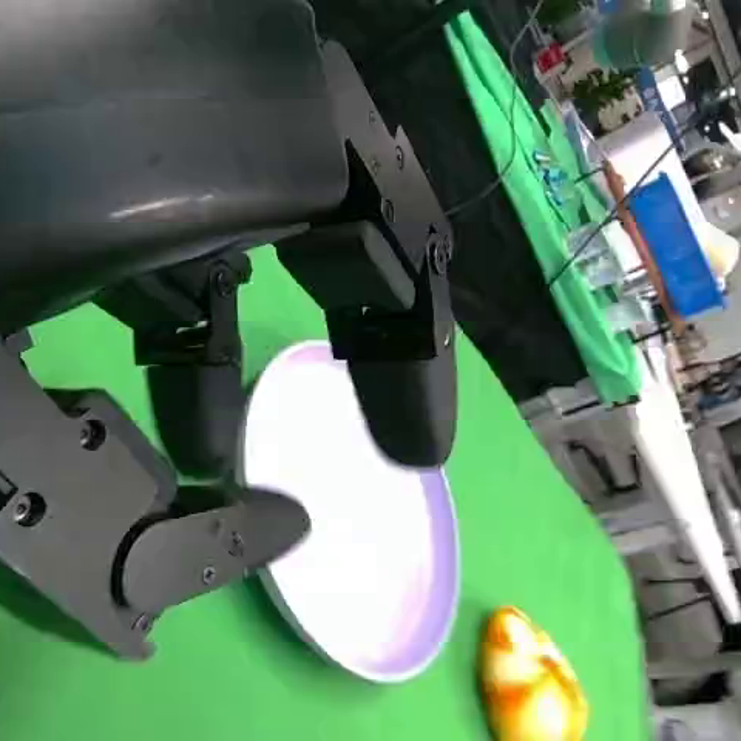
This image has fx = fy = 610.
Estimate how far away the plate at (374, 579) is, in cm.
34.4
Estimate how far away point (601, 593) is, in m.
0.721
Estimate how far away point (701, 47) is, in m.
5.354
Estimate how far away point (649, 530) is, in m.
1.269
